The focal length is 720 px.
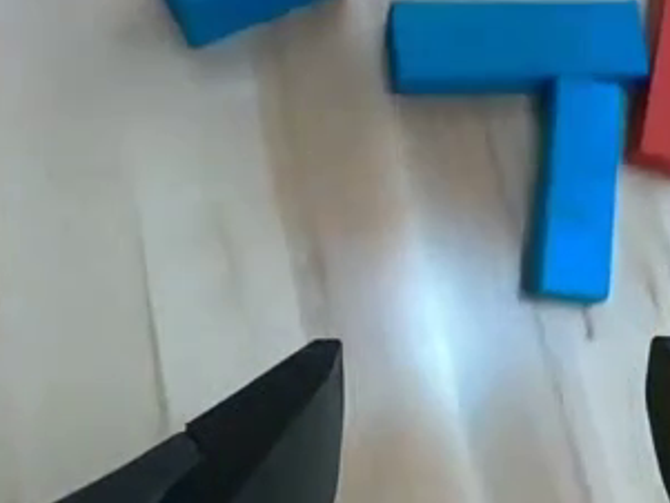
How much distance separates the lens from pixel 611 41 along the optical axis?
243 millimetres

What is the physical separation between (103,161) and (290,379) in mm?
169

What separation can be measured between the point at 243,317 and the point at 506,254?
0.088 metres

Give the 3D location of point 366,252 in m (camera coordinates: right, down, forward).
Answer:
(0.011, 0.000, 0.237)

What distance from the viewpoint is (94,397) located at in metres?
0.223

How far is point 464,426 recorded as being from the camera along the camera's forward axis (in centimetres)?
22.6

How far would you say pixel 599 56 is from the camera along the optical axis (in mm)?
241

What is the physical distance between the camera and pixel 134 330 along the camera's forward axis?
228mm

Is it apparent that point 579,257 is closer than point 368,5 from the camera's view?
Yes

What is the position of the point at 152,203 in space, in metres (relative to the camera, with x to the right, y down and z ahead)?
(-0.057, -0.015, 0.237)

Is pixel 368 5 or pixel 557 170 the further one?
pixel 368 5

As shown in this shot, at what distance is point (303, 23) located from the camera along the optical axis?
0.834 ft

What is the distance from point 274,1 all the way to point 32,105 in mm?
85

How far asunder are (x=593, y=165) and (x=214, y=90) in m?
0.129

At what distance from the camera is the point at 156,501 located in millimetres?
63

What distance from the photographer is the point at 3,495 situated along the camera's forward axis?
0.711 ft
